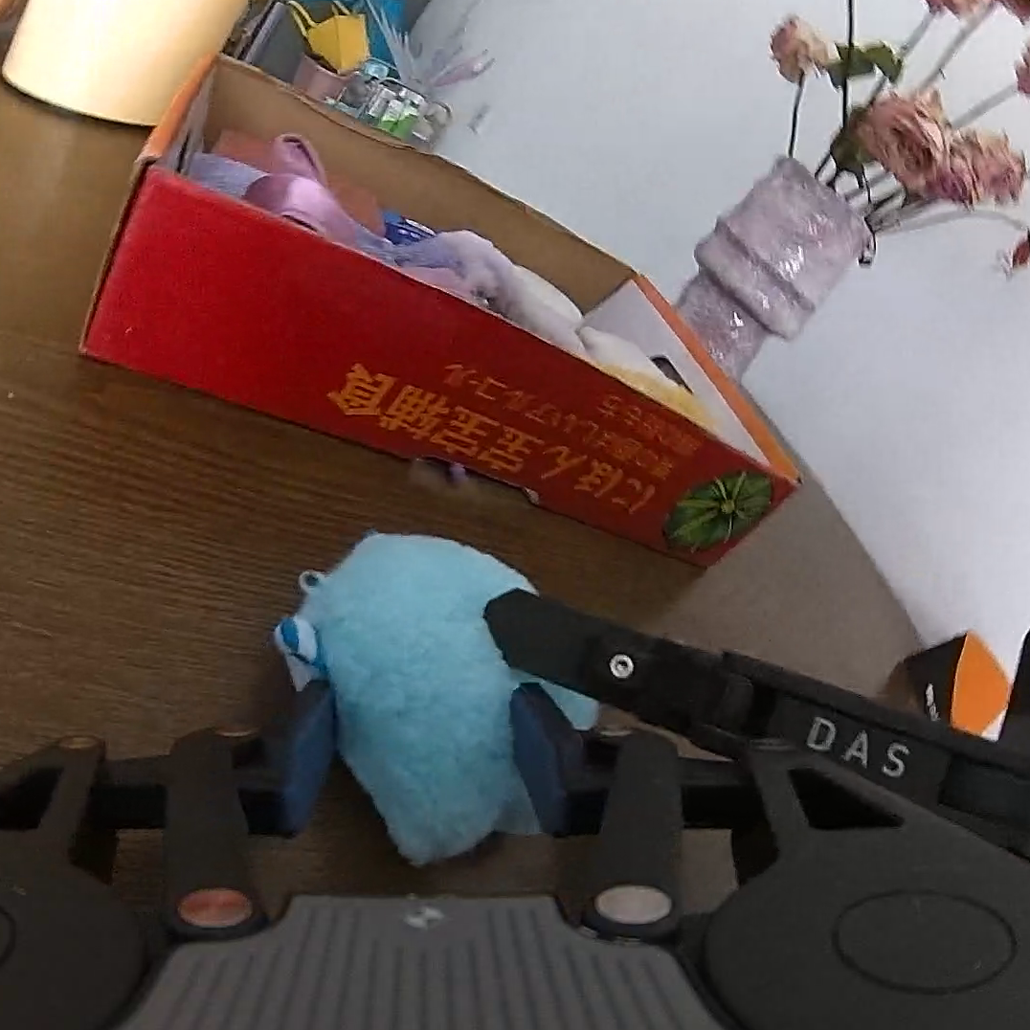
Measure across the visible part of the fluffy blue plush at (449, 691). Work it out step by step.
Physical size ≈ 8.0 cm
Edge pixels: (359, 544), (535, 831)
Size in pixels = √((535 - 359)² + (831 - 544)²) = 337 px
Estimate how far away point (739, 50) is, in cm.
97.4
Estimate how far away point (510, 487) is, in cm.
30.3
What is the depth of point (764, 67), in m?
0.92
